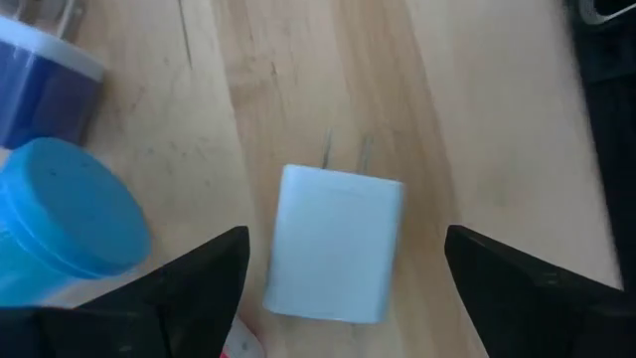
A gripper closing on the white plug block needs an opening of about 3.8 centimeters.
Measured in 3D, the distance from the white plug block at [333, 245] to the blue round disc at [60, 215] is 7.3 centimeters.
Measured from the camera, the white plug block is 9.9 centimeters away.
